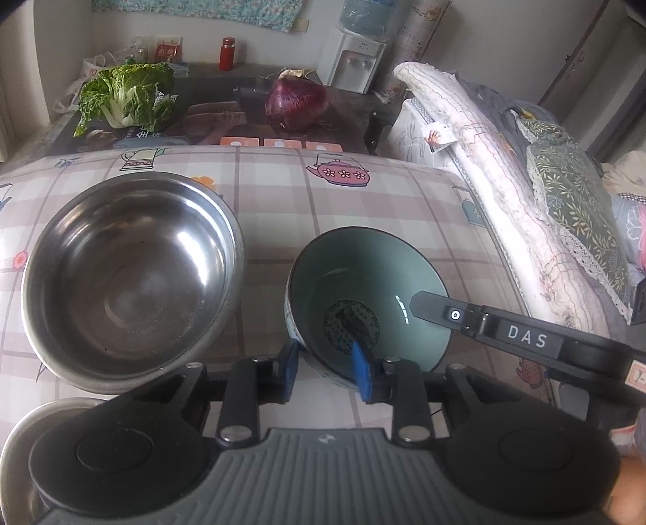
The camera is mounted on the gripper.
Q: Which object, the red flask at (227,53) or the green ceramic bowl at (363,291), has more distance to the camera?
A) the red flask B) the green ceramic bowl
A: A
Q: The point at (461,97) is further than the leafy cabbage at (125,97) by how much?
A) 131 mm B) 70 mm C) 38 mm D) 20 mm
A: A
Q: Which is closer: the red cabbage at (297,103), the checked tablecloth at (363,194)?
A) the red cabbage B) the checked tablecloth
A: B
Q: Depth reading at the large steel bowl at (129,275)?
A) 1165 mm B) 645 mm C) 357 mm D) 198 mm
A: D
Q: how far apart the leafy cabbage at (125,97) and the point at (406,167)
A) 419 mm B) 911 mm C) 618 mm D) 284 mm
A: A
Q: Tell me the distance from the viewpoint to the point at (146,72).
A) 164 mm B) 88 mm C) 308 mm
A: C
